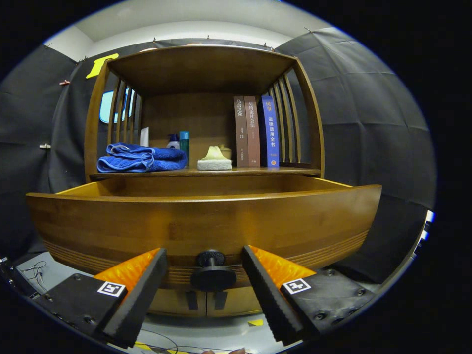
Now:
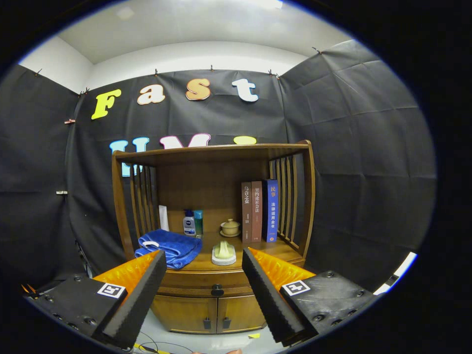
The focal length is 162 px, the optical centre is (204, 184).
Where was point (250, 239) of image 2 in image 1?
[246, 161]
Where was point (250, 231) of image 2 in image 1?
[245, 149]
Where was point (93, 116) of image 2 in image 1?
[88, 75]
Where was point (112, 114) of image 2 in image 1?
[106, 72]
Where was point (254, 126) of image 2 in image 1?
hidden
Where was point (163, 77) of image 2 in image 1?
[160, 43]
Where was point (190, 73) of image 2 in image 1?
[187, 40]
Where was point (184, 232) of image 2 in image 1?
hidden
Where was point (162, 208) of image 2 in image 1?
[143, 131]
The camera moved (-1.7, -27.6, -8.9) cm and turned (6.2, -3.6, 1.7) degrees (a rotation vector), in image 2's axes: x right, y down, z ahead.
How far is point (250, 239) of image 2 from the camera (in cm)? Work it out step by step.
Match in image 1: (246, 161)
Lens distortion: too large to triangulate
Estimated depth ≈ 57.2 cm
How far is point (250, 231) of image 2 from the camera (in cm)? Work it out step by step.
Match in image 1: (245, 149)
Lens distortion: too large to triangulate
Estimated depth ≈ 57.0 cm
